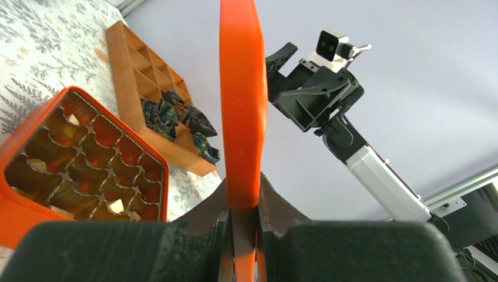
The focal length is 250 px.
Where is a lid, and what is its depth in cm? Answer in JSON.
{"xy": [241, 88], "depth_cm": 6.7}
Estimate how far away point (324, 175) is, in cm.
82.8
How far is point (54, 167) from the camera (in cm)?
26.9
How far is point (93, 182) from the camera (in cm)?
30.0
